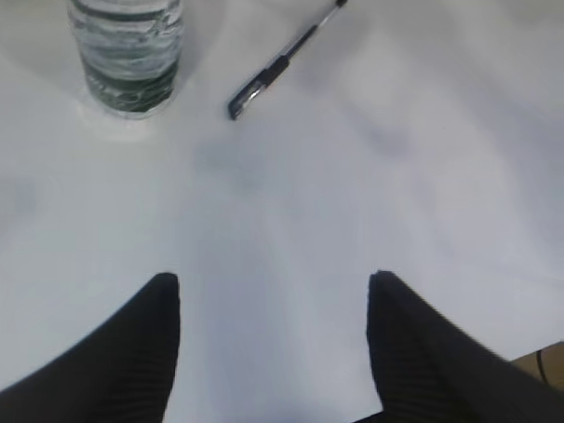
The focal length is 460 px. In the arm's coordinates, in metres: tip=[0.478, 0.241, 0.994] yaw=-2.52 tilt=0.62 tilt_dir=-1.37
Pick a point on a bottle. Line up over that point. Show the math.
Bottle: pixel (124, 17)
Spot straight below the gripper: (184, 285)
Error right in the image ≈ -0.047 m
Error up in the image ≈ 0.128 m
Image right, in the arm's axes = (cos(yaw), sin(yaw)) = (cos(-2.52), sin(-2.52)) = (-0.813, -0.582)
Image up, in the arm's axes = (-sin(yaw), cos(yaw)) = (0.582, -0.813)
Move = error right × image right + error up × image up = -0.047 × (-0.813, -0.582) + 0.128 × (0.582, -0.813) = (0.113, -0.077) m
Target = tip + move = (0.478, 0.241) + (0.113, -0.077) = (0.591, 0.164) m
Length of the move = √(0.113² + (-0.077)²) = 0.137 m
Lined up already (within 0.02 m)? 0.137 ≥ 0.02, so no
